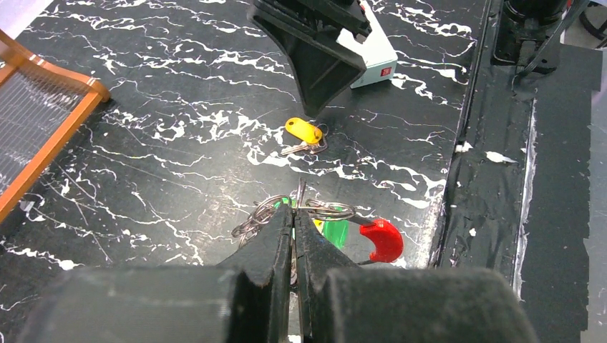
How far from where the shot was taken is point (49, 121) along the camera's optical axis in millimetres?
402

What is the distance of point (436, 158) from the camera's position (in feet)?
1.084

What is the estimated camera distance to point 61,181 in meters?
0.376

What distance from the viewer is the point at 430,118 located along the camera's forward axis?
35.3 cm

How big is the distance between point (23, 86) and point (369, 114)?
1.557 ft

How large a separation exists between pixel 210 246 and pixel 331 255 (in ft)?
0.850

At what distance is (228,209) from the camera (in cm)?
33.4

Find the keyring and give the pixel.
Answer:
(325, 210)

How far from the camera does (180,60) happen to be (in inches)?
17.42

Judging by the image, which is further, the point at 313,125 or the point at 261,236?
the point at 313,125

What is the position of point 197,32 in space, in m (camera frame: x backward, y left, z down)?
(-0.465, 0.152, -0.215)

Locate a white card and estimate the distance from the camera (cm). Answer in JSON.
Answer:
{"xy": [376, 53], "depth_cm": 36.1}

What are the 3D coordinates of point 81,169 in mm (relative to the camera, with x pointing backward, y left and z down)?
(-381, 268, -6)

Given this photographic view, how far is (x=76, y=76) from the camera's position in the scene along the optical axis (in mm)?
394

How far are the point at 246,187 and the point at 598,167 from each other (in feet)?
1.179

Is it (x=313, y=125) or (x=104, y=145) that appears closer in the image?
(x=313, y=125)

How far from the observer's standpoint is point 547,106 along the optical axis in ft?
1.120

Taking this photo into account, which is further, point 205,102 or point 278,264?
point 205,102

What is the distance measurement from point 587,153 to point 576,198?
0.055 metres
